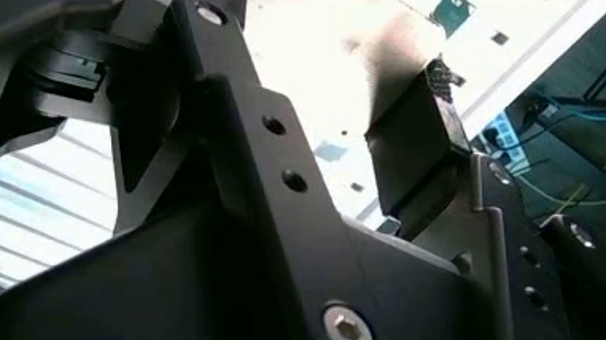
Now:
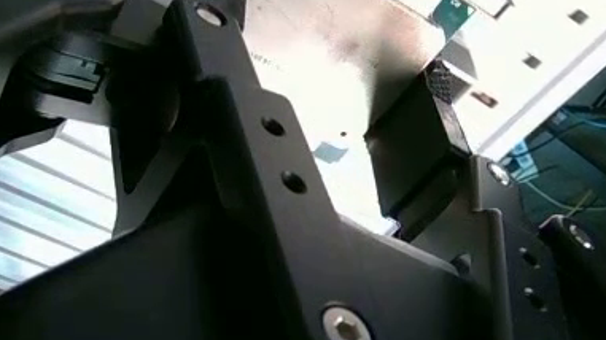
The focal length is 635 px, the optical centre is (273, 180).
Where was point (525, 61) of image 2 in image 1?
[493, 37]
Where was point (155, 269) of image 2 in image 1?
on the gripper
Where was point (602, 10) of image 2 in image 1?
out of view
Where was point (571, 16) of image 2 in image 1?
out of view
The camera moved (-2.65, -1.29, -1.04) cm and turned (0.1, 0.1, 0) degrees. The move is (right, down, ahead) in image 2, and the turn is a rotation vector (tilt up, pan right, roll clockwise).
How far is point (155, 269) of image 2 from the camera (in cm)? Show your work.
Same point in image 1: it moves with the camera, so can't triangulate
Depth by eye ~ 7.4 cm
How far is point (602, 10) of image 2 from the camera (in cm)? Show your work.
Same point in image 1: out of view, so can't triangulate
Depth by eye ~ 39.6 cm
